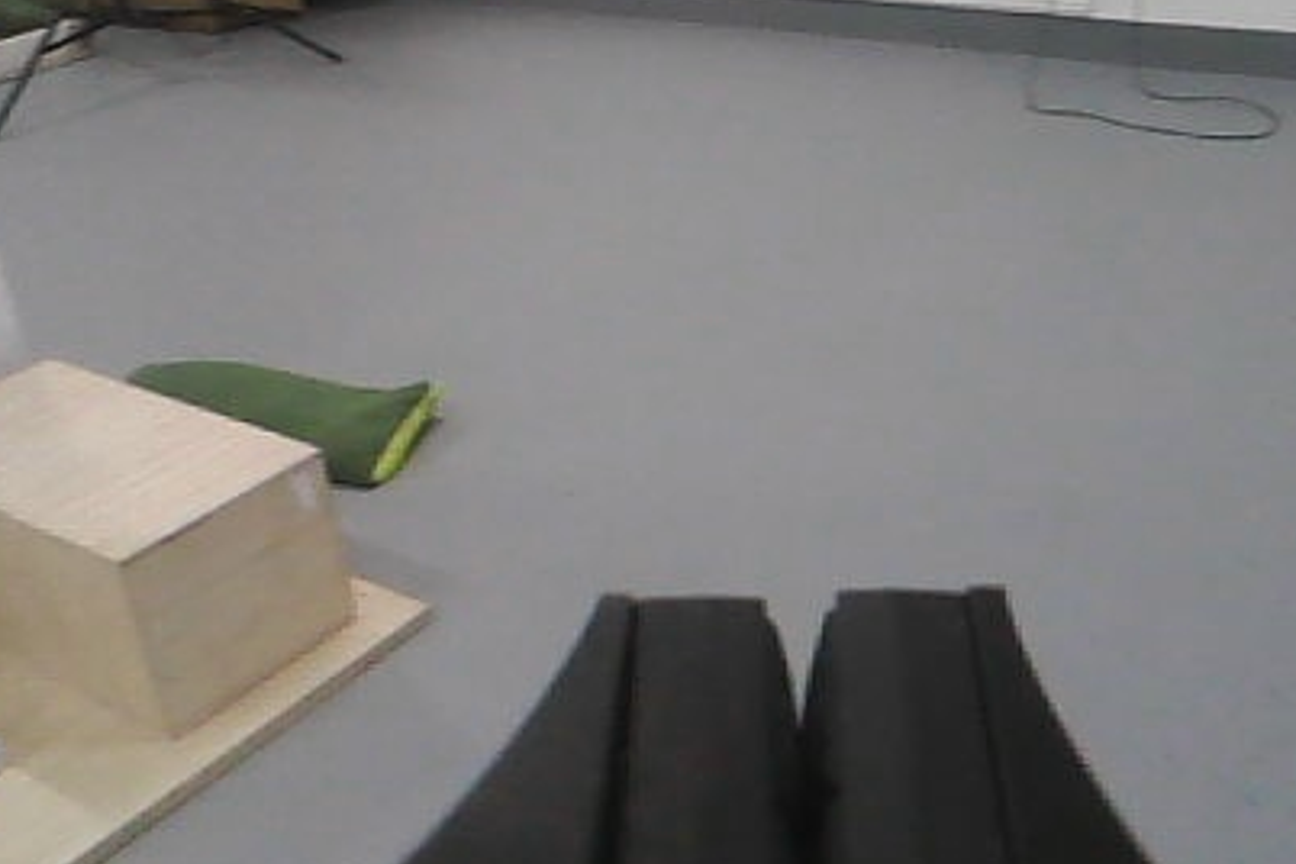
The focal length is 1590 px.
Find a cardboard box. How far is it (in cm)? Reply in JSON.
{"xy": [127, 536], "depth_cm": 150.3}
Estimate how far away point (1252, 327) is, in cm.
221.3
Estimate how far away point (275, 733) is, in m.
1.565
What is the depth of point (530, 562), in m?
1.813
